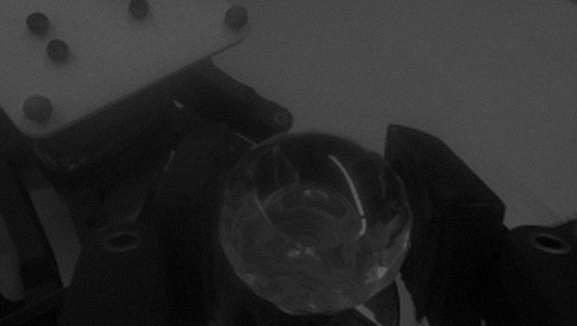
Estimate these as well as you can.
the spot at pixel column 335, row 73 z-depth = 37.6 cm
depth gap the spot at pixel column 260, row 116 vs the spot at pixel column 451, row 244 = 9.2 cm
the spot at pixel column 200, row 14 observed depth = 11.6 cm
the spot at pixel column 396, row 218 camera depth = 9.0 cm
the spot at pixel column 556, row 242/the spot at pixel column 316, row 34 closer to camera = the spot at pixel column 556, row 242
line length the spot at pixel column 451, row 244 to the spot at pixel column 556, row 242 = 1.5 cm
